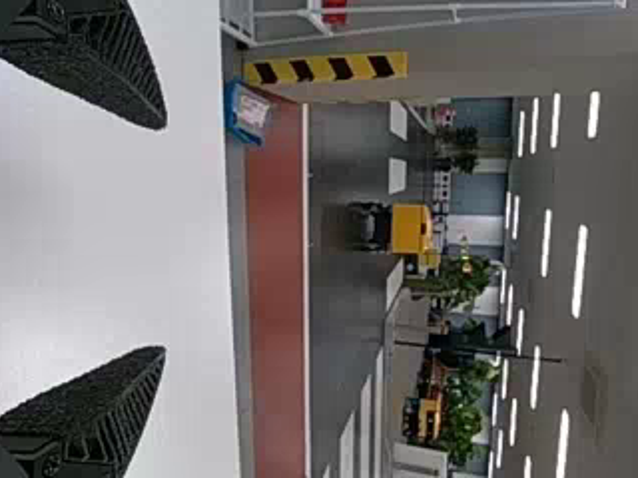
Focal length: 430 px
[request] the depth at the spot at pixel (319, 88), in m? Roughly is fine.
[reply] about 2.37 meters
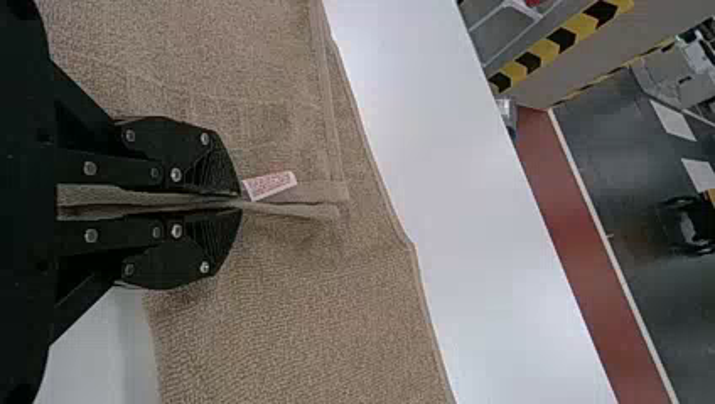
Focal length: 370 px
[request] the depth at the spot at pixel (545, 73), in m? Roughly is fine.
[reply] about 2.15 meters
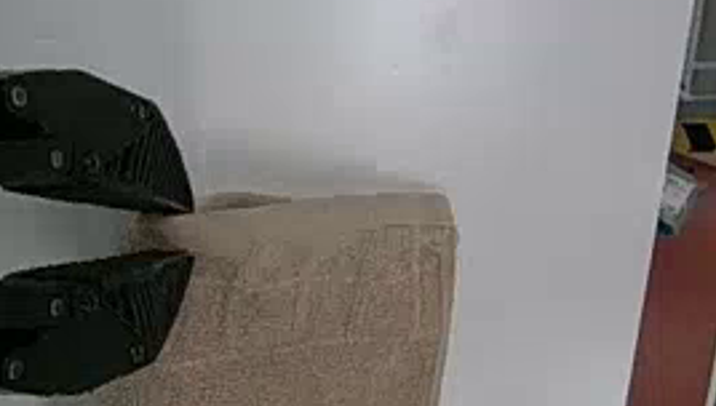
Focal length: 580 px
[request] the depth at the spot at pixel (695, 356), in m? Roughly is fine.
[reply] about 2.49 meters
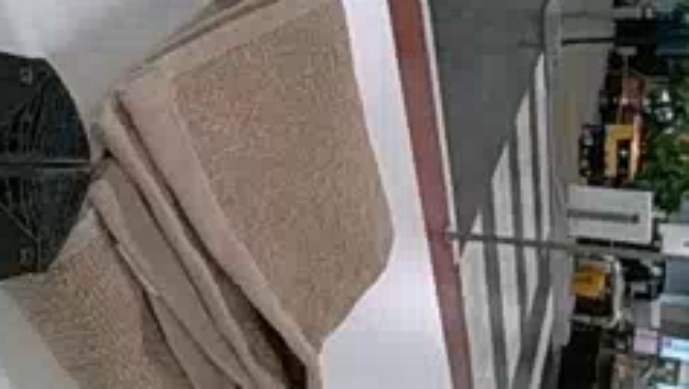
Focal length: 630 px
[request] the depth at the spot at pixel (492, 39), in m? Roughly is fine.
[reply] about 4.56 meters
